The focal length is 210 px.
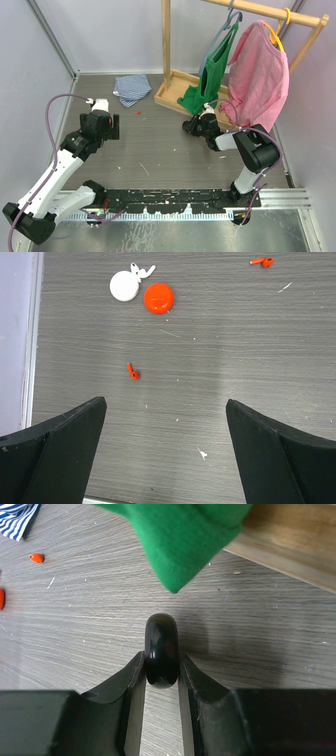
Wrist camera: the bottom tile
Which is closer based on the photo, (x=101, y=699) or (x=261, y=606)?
(x=101, y=699)

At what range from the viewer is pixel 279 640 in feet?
0.392

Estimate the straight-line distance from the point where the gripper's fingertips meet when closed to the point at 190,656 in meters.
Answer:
0.022

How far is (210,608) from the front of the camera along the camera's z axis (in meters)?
0.145

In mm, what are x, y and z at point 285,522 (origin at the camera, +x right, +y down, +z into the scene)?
(44, -40, 74)

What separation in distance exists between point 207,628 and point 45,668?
9.88 inches

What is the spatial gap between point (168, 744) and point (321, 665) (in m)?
0.121

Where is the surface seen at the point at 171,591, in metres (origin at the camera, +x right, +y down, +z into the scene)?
(0.002, -0.015, 0.077)

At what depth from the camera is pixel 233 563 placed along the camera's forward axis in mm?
136

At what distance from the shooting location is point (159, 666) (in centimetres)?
11.8

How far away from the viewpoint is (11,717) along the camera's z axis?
0.031 meters

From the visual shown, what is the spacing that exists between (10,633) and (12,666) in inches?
2.37

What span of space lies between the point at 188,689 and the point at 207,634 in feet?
0.235

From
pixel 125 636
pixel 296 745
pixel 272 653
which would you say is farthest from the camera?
pixel 125 636

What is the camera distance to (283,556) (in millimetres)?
90

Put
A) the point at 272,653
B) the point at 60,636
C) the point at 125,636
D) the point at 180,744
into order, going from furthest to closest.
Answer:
the point at 60,636, the point at 125,636, the point at 180,744, the point at 272,653

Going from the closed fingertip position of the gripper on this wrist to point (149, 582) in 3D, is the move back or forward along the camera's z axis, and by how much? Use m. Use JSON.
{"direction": "forward", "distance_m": 0.029}

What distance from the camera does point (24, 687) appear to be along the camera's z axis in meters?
0.328

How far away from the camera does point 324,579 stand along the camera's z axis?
0.300 feet

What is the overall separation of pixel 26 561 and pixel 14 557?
58mm

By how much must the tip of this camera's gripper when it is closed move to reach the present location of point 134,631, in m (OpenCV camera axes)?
(-0.026, -0.019, 0.039)

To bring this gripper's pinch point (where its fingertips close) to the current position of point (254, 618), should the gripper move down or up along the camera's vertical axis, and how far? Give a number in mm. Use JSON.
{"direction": "up", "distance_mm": 26}

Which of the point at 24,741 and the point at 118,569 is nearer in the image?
the point at 24,741

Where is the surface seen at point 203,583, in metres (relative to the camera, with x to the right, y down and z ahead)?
(0.027, -0.035, 0.149)

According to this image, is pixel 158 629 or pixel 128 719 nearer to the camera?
pixel 128 719

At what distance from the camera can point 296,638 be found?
0.115m

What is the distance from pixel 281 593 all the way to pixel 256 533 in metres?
0.052
